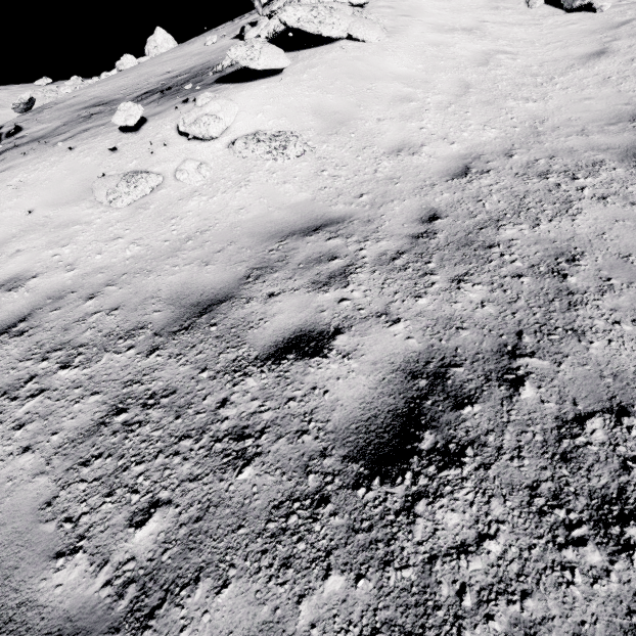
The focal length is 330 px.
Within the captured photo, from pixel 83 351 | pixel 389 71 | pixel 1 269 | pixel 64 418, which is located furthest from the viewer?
pixel 389 71

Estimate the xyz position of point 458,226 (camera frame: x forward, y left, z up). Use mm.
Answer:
(3568, -1540, 1002)

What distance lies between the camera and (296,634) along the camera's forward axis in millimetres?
1368

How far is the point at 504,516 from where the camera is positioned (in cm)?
155

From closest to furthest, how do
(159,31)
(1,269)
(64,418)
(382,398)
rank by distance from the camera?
(382,398), (64,418), (1,269), (159,31)

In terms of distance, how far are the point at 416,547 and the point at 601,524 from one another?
82 cm

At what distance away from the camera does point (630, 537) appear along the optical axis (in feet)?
4.62

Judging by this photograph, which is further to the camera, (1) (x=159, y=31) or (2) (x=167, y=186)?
(1) (x=159, y=31)

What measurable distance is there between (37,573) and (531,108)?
27.3 ft

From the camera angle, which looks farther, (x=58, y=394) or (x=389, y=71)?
(x=389, y=71)

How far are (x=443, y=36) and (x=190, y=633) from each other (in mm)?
10671

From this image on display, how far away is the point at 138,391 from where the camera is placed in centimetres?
251

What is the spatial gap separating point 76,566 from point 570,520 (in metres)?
2.43

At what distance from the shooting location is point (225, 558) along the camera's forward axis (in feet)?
5.32

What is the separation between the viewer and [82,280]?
13.1 feet

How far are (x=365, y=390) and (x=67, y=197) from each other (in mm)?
6069

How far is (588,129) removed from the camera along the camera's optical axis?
5060 millimetres

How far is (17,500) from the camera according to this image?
2.01 metres

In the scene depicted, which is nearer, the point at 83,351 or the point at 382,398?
the point at 382,398

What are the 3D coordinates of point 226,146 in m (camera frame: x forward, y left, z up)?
(5.41, 1.52, 2.84)

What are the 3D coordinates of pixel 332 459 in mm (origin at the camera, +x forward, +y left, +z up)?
(1907, -87, -823)

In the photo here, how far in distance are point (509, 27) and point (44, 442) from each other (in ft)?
39.9

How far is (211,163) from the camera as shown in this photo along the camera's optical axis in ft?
17.2
